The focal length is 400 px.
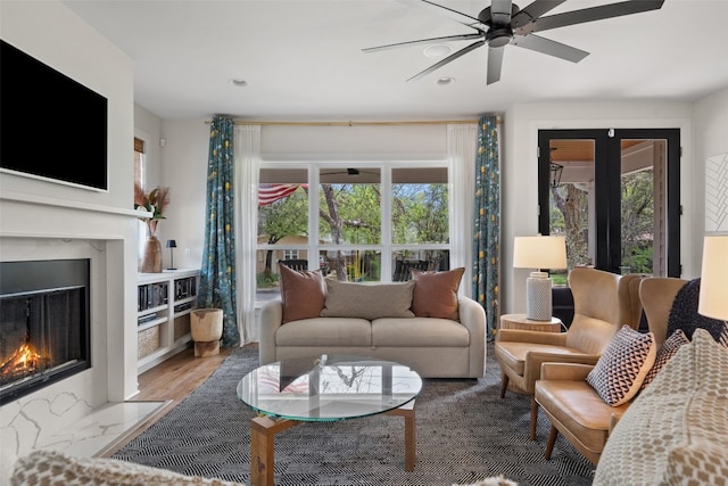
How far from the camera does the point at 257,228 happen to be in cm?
467

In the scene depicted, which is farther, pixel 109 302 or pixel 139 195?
pixel 139 195

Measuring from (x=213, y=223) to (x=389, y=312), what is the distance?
227 cm

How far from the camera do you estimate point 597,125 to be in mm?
4180

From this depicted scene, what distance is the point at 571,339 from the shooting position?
273 centimetres

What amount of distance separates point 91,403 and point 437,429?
90.4 inches

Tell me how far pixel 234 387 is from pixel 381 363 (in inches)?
50.6

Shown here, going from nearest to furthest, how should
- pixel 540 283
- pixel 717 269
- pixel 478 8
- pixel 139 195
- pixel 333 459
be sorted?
pixel 717 269 → pixel 333 459 → pixel 478 8 → pixel 540 283 → pixel 139 195

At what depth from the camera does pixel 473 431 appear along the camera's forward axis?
2.34 metres

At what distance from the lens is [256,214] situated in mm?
4574

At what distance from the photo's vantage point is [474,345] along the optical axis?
10.4 feet

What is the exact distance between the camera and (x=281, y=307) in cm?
343

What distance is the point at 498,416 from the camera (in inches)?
101

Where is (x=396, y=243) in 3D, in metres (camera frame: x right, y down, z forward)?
(0.39, 0.00, 4.77)

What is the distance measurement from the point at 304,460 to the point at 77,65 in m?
2.69

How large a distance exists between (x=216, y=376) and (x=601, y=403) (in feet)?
9.23

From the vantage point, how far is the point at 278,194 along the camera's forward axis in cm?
475

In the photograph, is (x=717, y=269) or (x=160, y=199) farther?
(x=160, y=199)

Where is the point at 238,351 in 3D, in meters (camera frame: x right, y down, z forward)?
(-1.33, 1.14, 4.18)

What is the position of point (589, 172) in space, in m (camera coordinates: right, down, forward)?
(2.44, -0.76, 4.27)

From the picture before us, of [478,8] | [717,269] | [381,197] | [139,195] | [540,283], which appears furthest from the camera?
[381,197]

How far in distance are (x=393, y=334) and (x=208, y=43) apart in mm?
2586

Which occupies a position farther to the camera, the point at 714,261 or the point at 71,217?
the point at 71,217
